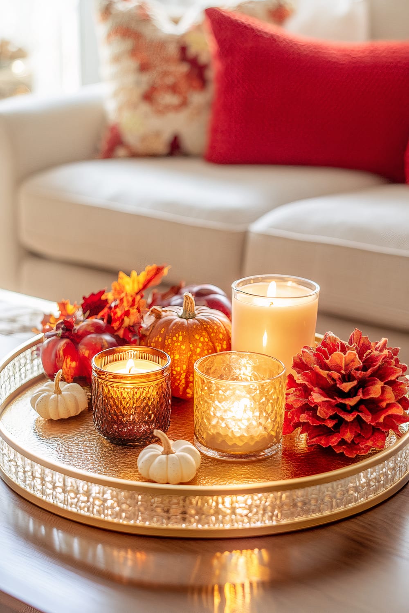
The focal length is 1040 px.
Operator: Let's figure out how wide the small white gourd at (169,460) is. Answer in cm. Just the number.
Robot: 5.2
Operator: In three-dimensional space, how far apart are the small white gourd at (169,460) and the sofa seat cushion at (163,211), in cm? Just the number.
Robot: 97.8
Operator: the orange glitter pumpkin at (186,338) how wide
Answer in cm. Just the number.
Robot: 8.8
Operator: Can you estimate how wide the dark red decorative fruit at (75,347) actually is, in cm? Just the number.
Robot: 7.8
